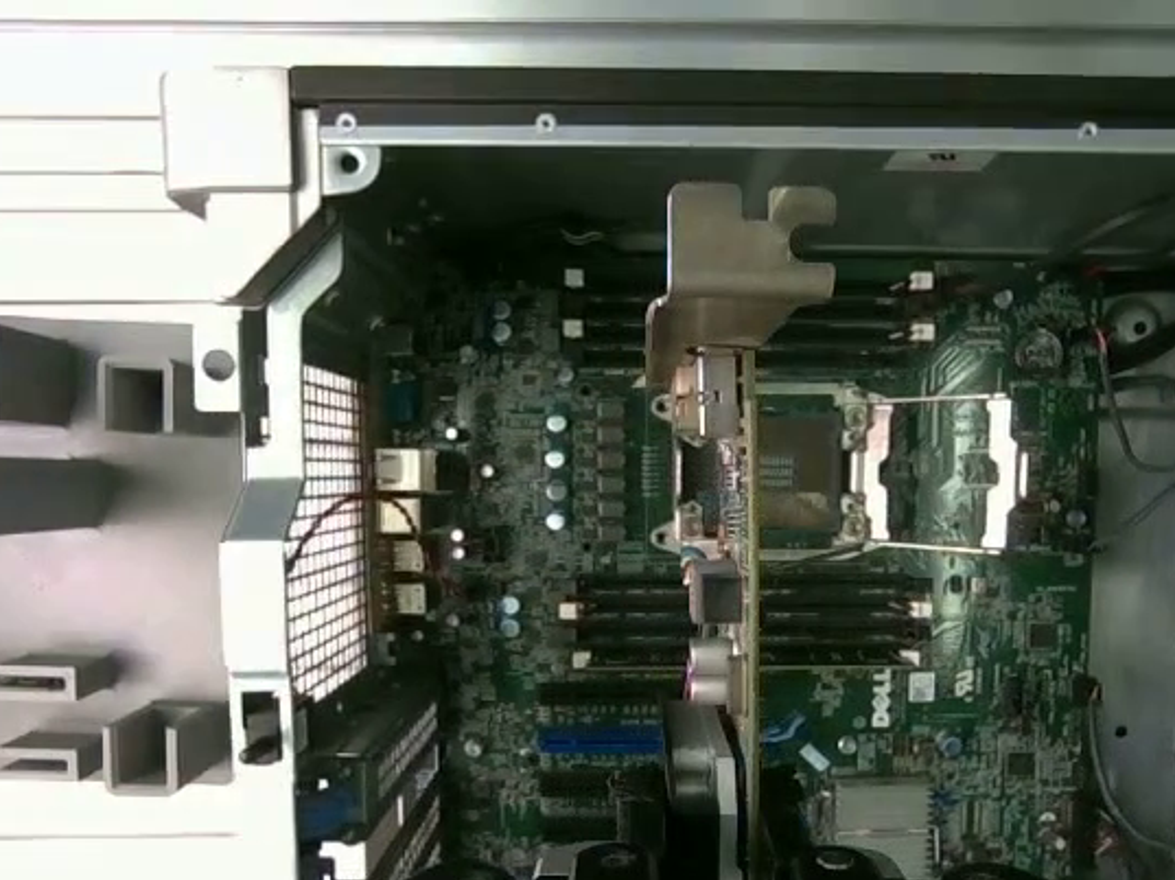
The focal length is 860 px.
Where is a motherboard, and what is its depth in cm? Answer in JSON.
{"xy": [922, 465], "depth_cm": 37.2}
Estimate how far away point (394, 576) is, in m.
0.357
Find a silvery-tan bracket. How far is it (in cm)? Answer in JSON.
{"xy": [738, 279], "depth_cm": 12.5}
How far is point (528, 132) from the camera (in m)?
0.216
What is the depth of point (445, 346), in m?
0.365
